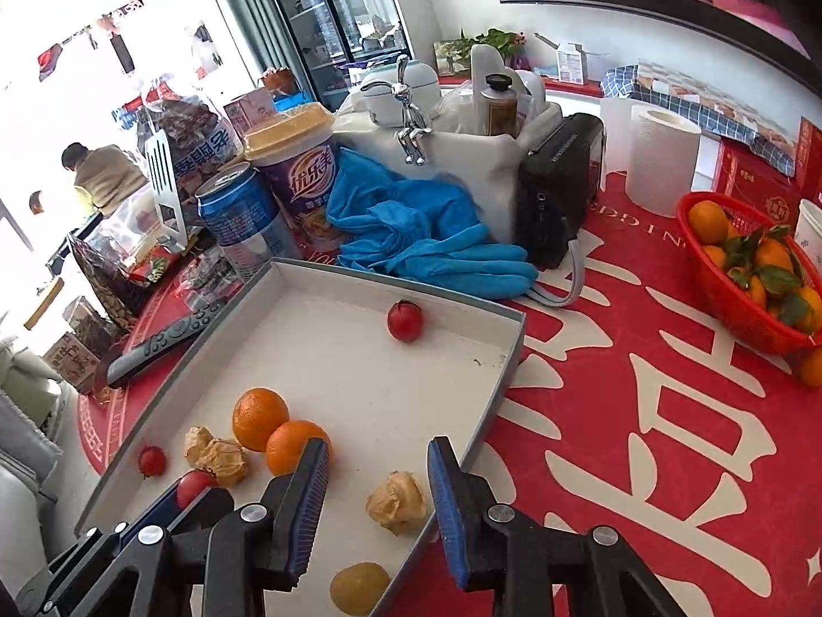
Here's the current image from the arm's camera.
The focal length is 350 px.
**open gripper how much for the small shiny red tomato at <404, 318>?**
2.3 centimetres

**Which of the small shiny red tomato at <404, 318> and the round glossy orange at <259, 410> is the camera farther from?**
the small shiny red tomato

